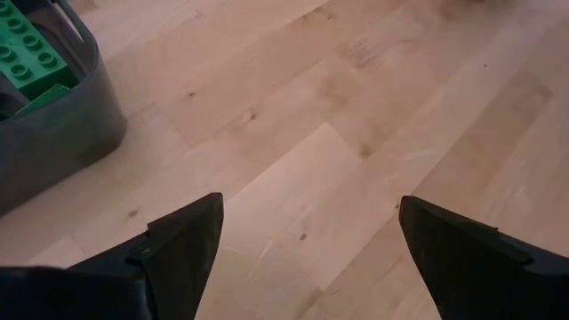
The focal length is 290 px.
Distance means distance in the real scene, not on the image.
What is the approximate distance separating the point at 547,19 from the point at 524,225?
0.970 feet

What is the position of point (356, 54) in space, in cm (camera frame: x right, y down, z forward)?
(6.7, -10.6, 27.9)

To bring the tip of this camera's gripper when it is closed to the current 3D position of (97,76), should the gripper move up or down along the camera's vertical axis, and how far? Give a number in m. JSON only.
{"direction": "up", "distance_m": 0.060}

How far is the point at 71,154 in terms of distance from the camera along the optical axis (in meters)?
0.171

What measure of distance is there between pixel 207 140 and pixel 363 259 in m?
0.147

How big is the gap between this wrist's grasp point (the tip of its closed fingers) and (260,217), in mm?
106

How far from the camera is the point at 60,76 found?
190 mm

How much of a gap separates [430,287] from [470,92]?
28.0 cm

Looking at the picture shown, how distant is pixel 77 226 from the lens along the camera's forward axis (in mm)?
182

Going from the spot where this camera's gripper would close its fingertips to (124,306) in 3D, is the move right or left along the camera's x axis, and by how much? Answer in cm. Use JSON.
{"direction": "left", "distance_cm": 4.1}

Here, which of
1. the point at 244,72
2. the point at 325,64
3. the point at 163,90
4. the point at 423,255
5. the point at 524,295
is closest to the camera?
the point at 524,295

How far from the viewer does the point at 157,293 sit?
0.065 meters

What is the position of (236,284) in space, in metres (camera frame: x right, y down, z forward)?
(-0.033, 0.081, 0.191)

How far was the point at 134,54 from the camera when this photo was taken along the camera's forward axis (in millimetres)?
228

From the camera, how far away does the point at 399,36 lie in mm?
301

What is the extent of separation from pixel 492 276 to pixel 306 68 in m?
0.228

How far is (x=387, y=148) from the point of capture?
0.252m

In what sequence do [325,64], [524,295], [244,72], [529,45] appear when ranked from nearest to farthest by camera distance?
[524,295] < [244,72] < [325,64] < [529,45]

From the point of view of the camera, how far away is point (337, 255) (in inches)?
8.35

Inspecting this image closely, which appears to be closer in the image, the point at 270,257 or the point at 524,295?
the point at 524,295

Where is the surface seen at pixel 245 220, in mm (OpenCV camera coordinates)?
(-29, 41, 206)

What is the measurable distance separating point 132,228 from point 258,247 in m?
0.085

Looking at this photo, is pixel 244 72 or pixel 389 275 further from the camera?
pixel 244 72

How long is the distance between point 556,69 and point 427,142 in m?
0.229

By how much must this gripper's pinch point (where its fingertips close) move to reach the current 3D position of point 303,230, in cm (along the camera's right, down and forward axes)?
(0.2, 3.1, 10.3)

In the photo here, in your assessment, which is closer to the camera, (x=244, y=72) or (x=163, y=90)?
(x=163, y=90)

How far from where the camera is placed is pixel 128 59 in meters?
0.226
